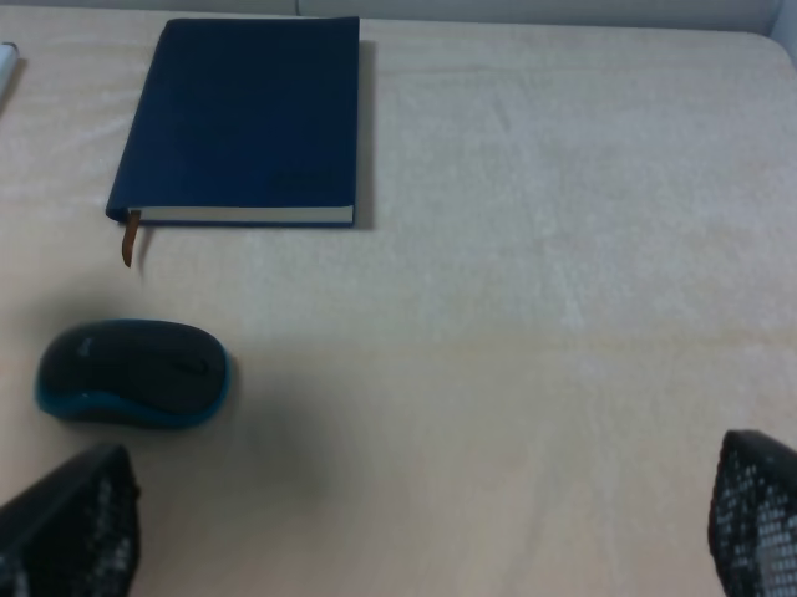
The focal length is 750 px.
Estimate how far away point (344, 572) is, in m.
0.357
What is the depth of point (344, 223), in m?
0.492
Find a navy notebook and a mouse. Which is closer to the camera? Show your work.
Navy notebook: at (242, 137), depth ≈ 51.7 cm
Mouse: at (147, 373), depth ≈ 37.6 cm
Compare the depths: 37.6 < 51.7
Answer: mouse
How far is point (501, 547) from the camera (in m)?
0.365
